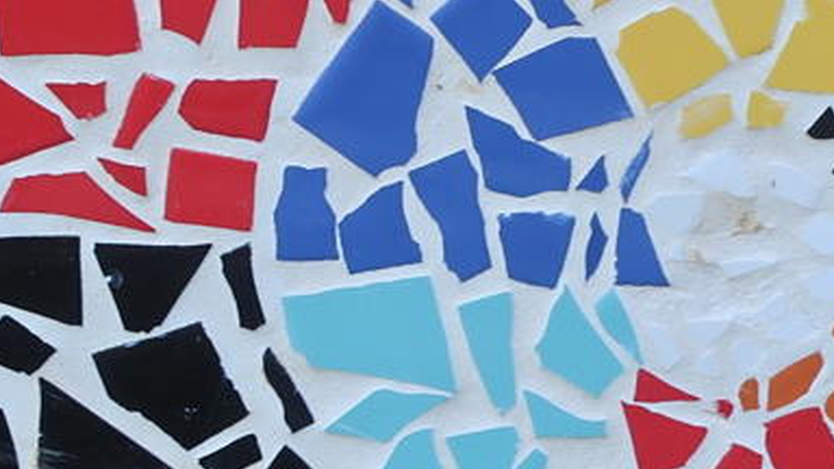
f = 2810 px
camera-to-mosaic mural at (x=676, y=226) distance: 39.1 inches
camera-to-light blue tile piece at (x=374, y=331) distance: 39.2 inches
camera-to-blue tile piece at (x=372, y=92) distance: 38.3 inches
camera-to-surface at (x=398, y=402) distance: 39.5 inches
camera-to-surface at (x=255, y=74) distance: 38.1 inches
camera-to-surface at (x=465, y=35) distance: 38.2 inches
distance from the mosaic mural at (x=676, y=226) to the light blue tile piece at (x=374, y=331): 4.5 inches
